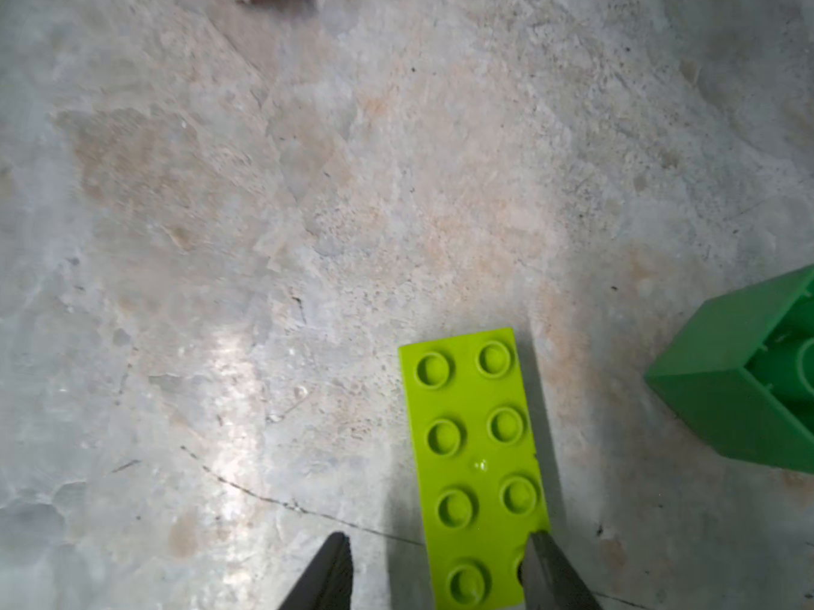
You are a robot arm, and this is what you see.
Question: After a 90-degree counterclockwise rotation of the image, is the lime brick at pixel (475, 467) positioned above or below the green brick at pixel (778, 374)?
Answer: Below

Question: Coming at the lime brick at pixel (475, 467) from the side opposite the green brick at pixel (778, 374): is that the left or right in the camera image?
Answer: Left

